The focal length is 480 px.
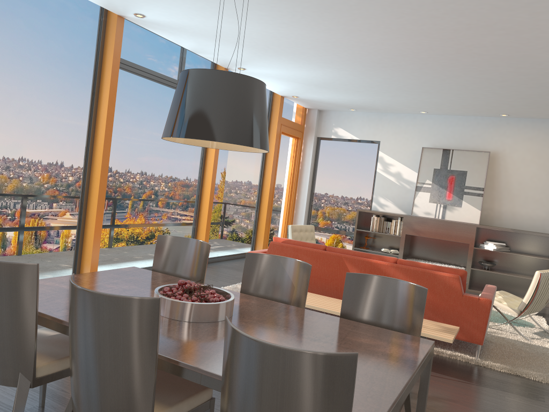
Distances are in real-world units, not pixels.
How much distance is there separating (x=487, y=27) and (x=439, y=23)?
43 centimetres

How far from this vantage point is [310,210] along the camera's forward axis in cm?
1041

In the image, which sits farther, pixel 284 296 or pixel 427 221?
pixel 427 221

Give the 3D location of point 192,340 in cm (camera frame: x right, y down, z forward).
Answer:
(-36, 61, 209)

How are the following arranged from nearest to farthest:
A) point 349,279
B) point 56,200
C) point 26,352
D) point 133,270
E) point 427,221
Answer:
point 26,352 → point 349,279 → point 133,270 → point 56,200 → point 427,221

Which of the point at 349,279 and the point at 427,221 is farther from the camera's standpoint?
the point at 427,221

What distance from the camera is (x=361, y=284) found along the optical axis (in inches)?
113

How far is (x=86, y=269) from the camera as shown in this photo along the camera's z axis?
5569 millimetres

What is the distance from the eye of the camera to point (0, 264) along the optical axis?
2.05m

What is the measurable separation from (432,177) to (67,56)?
657 cm

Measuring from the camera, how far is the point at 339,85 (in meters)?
7.67

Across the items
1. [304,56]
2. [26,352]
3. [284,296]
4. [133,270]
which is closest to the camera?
[26,352]

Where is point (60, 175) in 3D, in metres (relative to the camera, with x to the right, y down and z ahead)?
(-2.36, -0.30, 5.26)

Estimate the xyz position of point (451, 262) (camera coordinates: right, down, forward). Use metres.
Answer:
(3.11, 1.07, 8.38)

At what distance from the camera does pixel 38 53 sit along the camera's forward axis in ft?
15.9

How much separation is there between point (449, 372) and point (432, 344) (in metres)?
1.95

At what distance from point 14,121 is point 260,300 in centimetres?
336

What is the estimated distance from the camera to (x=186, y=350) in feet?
6.45

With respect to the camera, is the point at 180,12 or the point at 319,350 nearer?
the point at 319,350

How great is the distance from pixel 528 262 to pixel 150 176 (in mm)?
6515

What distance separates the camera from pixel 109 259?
238 inches

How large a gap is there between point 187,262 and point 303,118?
716 centimetres

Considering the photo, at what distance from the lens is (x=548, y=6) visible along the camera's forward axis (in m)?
3.88
